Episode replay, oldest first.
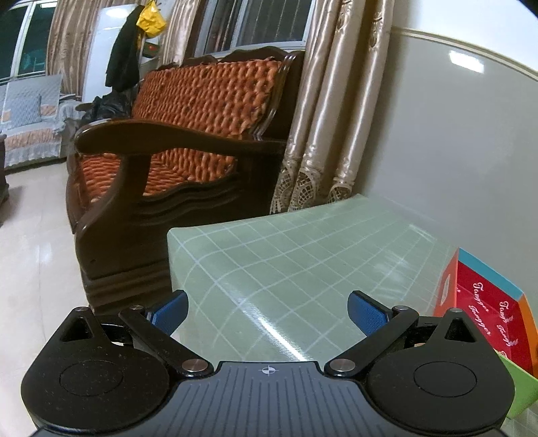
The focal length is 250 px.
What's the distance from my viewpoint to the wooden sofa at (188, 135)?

507 millimeters

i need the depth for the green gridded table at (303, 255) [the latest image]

315 millimeters

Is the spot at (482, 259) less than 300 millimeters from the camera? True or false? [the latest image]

false

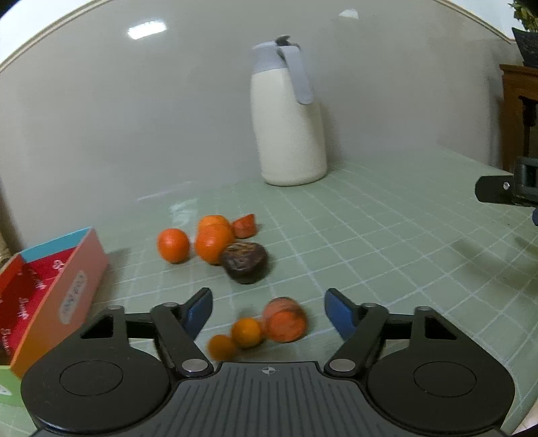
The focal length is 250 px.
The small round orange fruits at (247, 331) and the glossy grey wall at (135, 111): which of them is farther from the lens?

the glossy grey wall

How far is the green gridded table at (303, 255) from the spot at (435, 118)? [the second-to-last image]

550 millimeters

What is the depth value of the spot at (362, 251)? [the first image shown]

362 millimeters

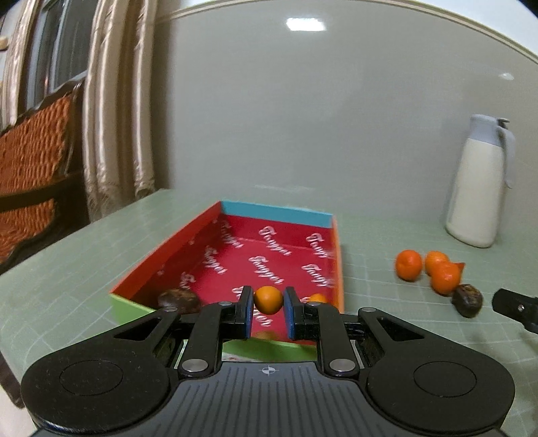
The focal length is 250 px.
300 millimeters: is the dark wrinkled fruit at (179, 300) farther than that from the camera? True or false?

false

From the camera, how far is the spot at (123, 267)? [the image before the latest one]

284 millimeters

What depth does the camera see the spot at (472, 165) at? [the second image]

425 millimeters

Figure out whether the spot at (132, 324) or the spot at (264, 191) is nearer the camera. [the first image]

the spot at (132, 324)

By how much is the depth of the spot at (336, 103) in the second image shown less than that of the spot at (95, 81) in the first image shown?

1267 millimeters

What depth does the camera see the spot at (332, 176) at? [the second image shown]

457 millimeters

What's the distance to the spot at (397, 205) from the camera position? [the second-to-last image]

311 millimeters

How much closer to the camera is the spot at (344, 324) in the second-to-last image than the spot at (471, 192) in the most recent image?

257 millimeters

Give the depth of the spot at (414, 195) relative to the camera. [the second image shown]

334 millimeters

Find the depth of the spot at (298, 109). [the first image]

610 millimeters

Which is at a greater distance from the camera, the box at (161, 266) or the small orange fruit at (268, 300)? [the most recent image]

the box

